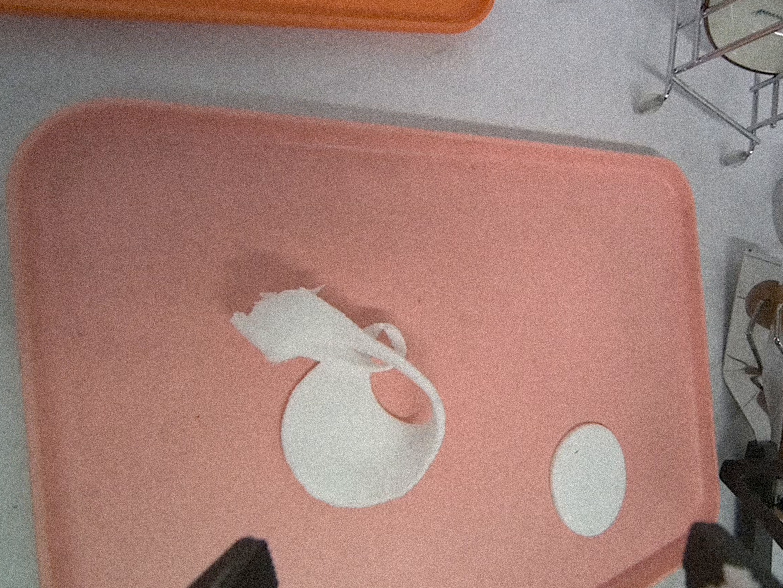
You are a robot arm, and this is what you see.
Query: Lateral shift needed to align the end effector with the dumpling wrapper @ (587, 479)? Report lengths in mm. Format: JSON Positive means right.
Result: {"right_mm": 88}
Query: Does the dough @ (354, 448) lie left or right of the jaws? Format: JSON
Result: {"value": "left"}
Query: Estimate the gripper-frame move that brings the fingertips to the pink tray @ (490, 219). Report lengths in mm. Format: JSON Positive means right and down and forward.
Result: {"right_mm": 24, "down_mm": -1, "forward_mm": 193}
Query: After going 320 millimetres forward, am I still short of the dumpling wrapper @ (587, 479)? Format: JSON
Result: {"value": false}
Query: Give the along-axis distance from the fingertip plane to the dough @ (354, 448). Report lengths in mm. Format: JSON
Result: {"value_mm": 97}
